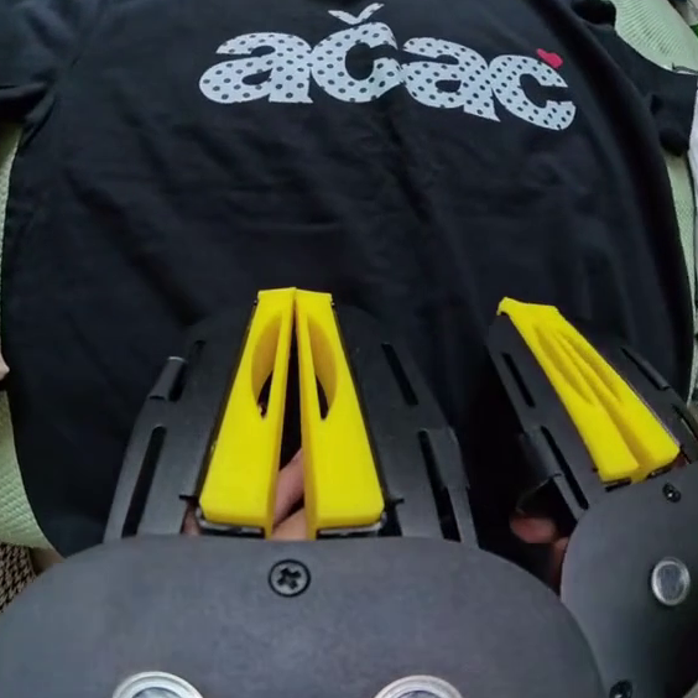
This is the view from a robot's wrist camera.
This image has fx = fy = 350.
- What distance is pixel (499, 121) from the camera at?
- The range from the camera to pixel (499, 121) is 0.224 m.
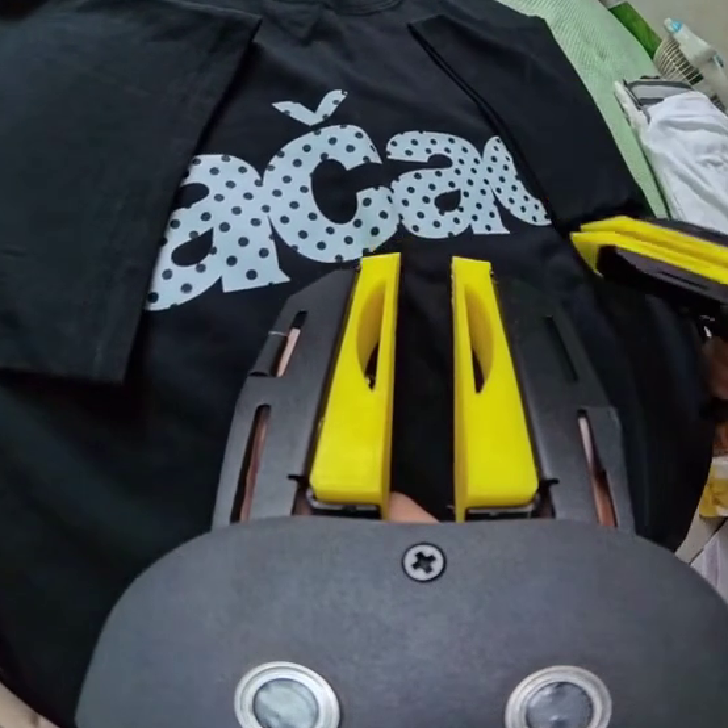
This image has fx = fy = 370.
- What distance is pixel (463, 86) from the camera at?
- The range from the camera to pixel (463, 86) is 0.221 m.
